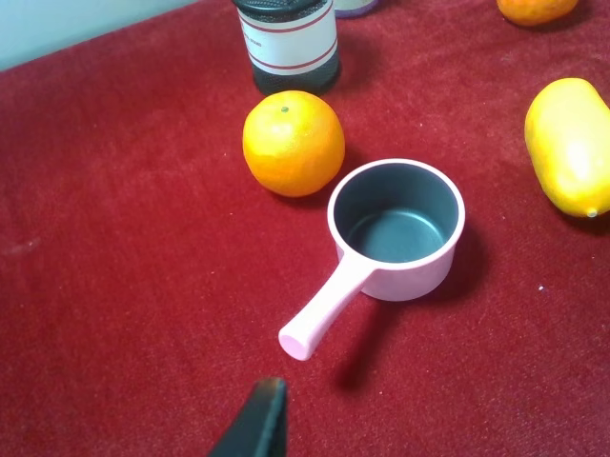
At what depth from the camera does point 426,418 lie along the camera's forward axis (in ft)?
1.095

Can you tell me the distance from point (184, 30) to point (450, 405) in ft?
1.411

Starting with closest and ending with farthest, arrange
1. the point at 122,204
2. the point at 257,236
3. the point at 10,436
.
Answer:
1. the point at 10,436
2. the point at 257,236
3. the point at 122,204

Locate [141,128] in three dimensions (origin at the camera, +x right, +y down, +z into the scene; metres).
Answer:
(-0.144, -0.088, 0.496)

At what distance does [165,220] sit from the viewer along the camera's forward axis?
1.426ft

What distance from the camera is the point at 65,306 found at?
0.399 metres

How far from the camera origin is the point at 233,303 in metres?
0.388

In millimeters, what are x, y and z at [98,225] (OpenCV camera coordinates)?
(-159, -4, 438)

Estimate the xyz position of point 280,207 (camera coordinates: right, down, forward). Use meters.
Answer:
(-0.022, -0.018, 0.432)

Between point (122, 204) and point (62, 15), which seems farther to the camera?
point (62, 15)

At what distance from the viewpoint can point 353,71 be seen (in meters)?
0.512

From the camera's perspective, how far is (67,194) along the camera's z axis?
459mm

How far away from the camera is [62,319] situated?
0.394 metres

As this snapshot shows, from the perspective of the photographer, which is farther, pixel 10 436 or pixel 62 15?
pixel 62 15

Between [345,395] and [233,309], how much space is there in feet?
0.308

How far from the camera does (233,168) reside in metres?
0.458

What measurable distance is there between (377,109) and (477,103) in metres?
0.081

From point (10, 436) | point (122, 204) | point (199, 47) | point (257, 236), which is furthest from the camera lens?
point (199, 47)

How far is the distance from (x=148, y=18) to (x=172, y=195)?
24.3cm

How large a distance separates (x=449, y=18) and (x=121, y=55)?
311 mm

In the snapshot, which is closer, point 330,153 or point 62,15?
point 330,153

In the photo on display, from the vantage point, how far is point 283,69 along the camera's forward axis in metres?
0.465

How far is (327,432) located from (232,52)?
1.186ft
